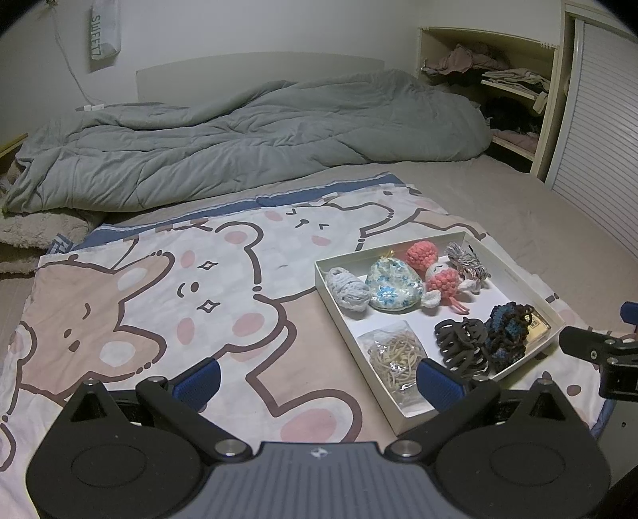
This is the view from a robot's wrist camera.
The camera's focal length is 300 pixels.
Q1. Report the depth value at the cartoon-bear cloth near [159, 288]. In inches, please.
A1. 18.2 inches

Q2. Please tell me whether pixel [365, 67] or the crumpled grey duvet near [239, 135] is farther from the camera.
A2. pixel [365, 67]

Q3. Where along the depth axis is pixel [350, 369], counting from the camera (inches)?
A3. 14.2 inches

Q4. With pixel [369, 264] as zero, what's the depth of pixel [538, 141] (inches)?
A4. 16.8 inches

